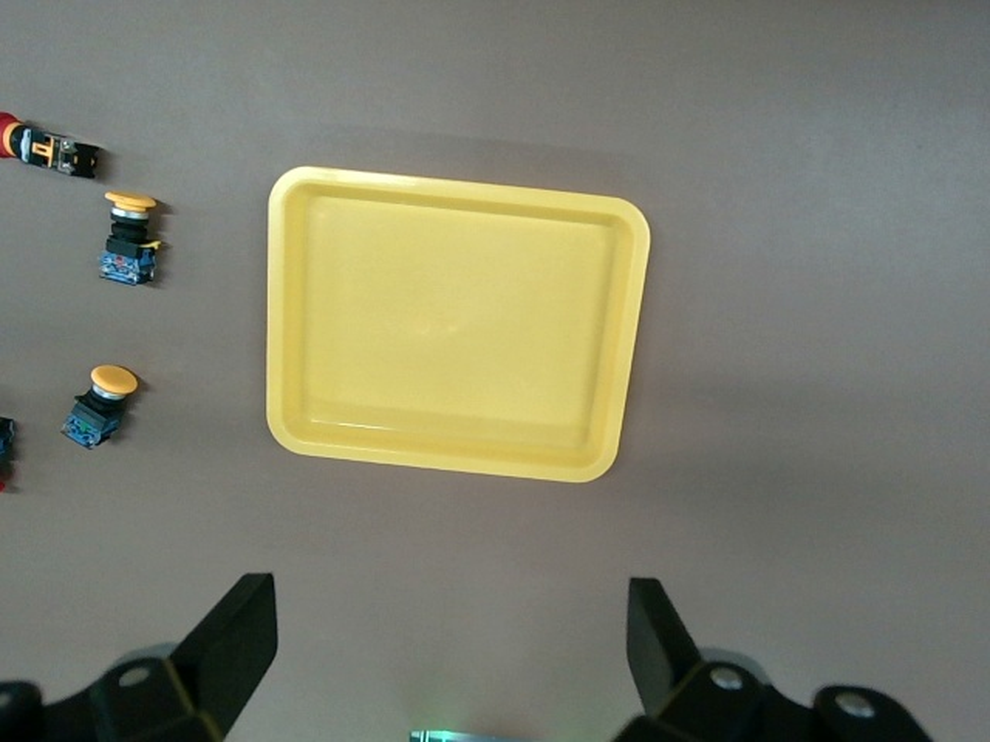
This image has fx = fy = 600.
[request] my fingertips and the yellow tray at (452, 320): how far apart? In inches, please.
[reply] The yellow tray at (452, 320) is 16in away.
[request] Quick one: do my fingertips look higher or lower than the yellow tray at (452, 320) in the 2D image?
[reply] In the 2D image, the fingertips appear lower than the yellow tray at (452, 320).
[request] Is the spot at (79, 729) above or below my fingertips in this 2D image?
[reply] In the 2D image, the spot at (79, 729) is below the fingertips.
